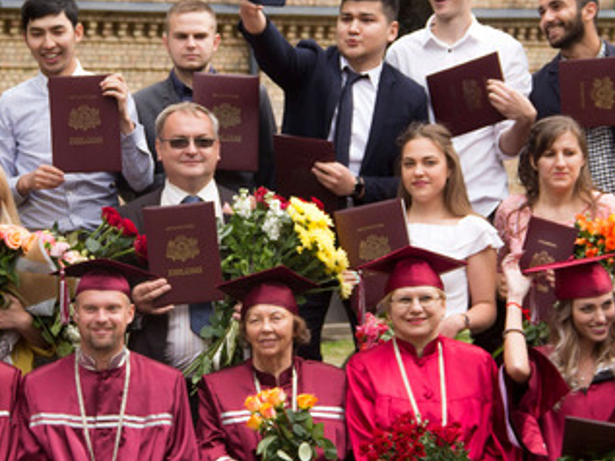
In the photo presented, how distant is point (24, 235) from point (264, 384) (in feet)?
4.48

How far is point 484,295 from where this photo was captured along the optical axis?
8648 mm

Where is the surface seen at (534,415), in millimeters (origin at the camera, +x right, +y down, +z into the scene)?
(1018, 832, 7805)

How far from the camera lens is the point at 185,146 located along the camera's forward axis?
8559 mm

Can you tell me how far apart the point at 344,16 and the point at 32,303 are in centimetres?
242

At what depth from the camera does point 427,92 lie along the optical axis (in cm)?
956

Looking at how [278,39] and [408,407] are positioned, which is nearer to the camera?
[408,407]

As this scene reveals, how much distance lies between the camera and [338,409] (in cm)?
792

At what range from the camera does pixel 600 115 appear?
9225mm

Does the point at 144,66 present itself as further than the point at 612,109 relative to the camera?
Yes

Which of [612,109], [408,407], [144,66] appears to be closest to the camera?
[408,407]

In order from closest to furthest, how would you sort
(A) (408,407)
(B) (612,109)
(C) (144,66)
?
(A) (408,407) → (B) (612,109) → (C) (144,66)

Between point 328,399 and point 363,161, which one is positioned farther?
point 363,161

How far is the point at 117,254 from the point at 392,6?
2.22m

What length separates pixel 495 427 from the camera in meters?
7.87

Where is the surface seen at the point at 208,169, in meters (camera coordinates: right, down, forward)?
(-0.49, -0.31, 8.63)

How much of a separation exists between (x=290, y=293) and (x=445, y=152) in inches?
49.3

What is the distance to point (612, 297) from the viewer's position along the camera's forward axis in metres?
7.79

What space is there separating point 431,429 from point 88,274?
5.67 feet

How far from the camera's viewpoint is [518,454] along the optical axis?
7841 mm

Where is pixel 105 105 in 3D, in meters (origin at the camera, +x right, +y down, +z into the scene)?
(-1.02, -0.63, 8.71)

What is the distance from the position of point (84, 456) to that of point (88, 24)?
15.9 metres

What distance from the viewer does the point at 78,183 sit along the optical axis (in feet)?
30.4
